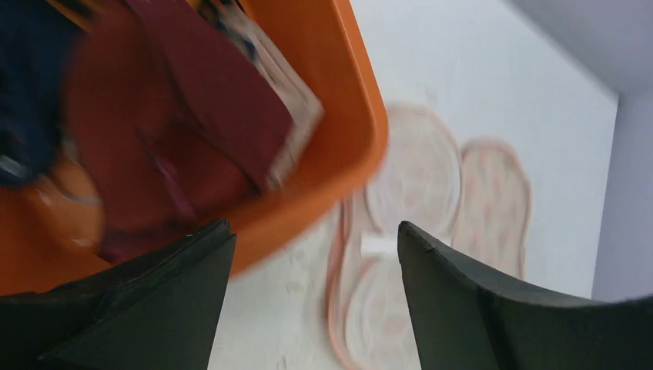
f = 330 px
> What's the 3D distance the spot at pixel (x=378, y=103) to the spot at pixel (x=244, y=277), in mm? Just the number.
201
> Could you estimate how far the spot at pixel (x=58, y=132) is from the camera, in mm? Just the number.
199
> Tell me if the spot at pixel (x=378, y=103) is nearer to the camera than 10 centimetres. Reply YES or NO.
NO
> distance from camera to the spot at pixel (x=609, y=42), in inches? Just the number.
22.3
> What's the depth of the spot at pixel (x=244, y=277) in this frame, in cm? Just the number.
31.9
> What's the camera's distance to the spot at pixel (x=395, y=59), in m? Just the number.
0.405
